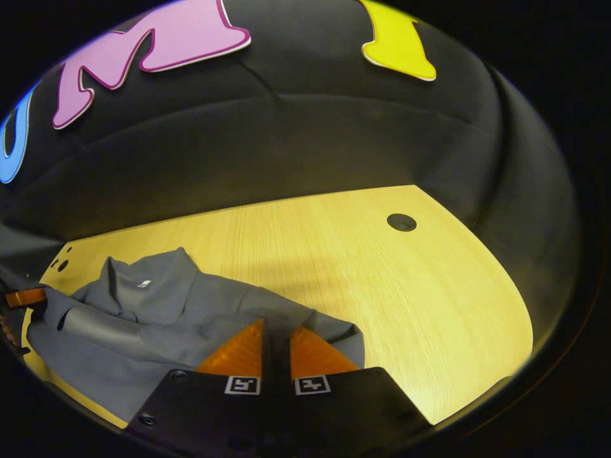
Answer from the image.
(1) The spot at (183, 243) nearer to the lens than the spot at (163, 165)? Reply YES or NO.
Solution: NO
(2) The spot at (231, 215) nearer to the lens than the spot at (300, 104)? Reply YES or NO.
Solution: NO
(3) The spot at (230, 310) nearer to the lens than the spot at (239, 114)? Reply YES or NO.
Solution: YES
